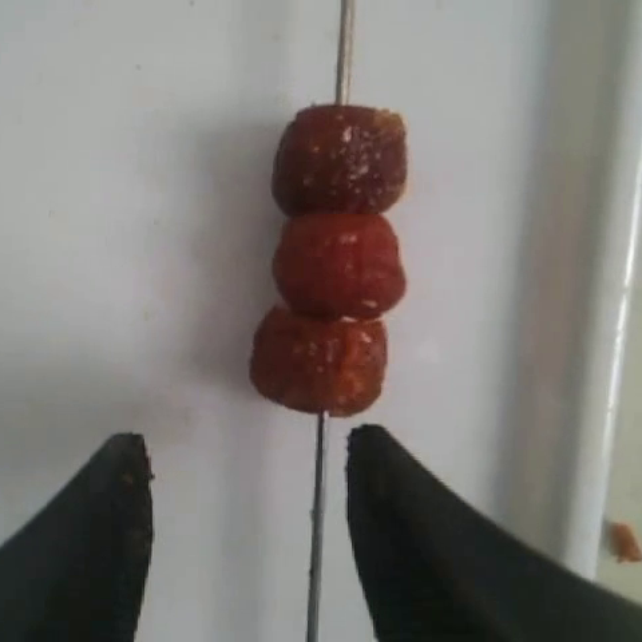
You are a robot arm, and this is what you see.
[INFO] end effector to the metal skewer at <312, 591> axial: 0.8 inches.
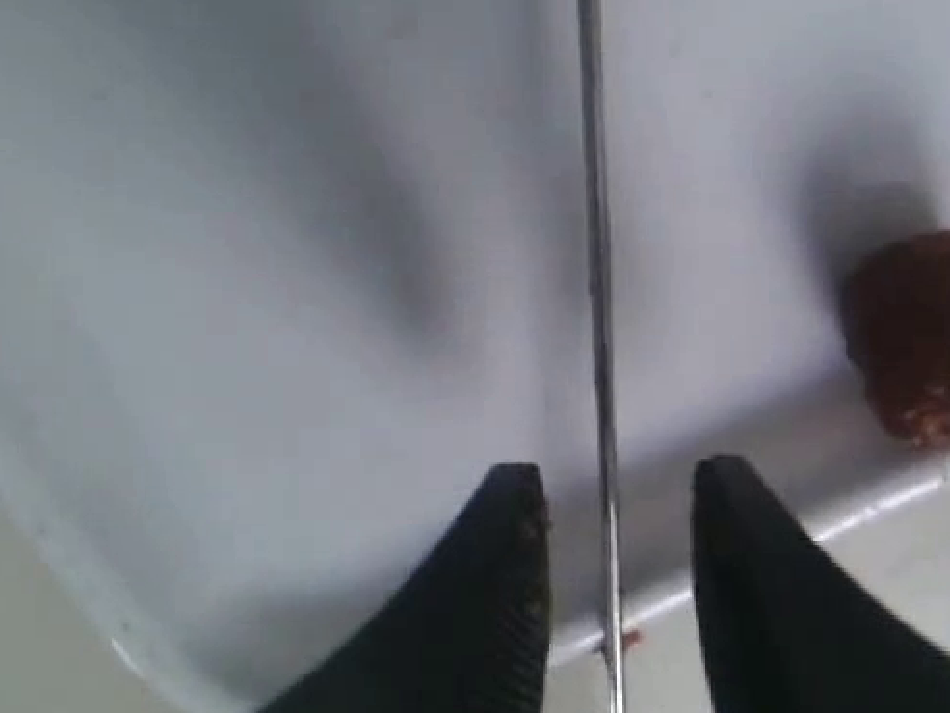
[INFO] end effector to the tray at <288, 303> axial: 0.7 inches.
